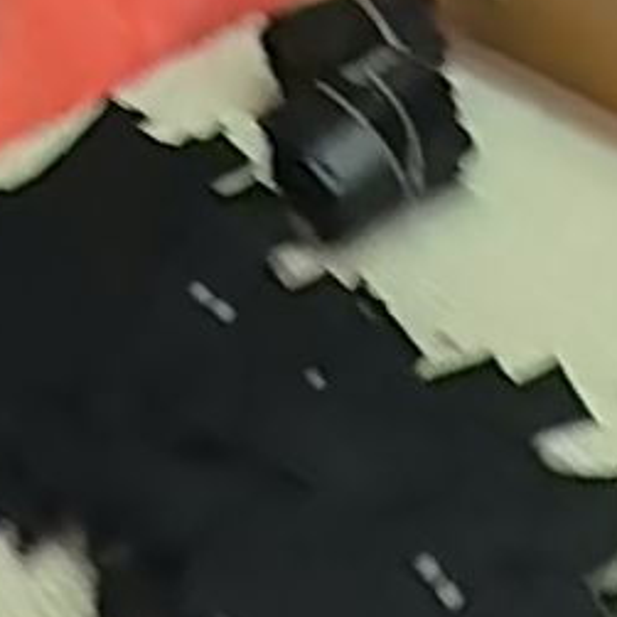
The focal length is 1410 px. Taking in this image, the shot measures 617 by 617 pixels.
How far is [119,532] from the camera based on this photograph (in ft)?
1.749

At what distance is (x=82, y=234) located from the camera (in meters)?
0.647

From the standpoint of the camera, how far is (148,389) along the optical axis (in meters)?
0.560

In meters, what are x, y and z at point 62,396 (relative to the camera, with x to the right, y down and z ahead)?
(-0.099, 0.035, 0.579)

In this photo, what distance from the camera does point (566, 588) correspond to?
49.0cm

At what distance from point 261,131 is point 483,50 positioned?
127 mm

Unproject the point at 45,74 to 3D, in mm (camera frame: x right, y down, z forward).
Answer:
(-155, -138, 838)

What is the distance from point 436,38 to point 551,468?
28.3 cm

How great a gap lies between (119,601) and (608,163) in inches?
12.51

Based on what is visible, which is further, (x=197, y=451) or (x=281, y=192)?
(x=281, y=192)

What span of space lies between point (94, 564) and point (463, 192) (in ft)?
0.818

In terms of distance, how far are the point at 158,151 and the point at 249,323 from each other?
15.0 cm

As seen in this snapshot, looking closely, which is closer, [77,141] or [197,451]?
[197,451]

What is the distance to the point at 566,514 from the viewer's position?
0.509m

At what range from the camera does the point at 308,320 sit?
1.945 ft

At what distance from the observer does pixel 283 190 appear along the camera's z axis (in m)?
0.679

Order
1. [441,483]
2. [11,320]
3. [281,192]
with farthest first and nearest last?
[281,192]
[11,320]
[441,483]

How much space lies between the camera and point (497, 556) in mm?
499

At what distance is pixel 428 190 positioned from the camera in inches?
26.06

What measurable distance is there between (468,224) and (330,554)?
0.674 feet

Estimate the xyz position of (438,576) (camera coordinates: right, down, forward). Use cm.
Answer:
(4.5, 9.2, 49.0)

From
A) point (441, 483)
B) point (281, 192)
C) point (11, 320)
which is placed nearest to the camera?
point (441, 483)

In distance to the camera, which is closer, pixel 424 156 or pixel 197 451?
pixel 197 451
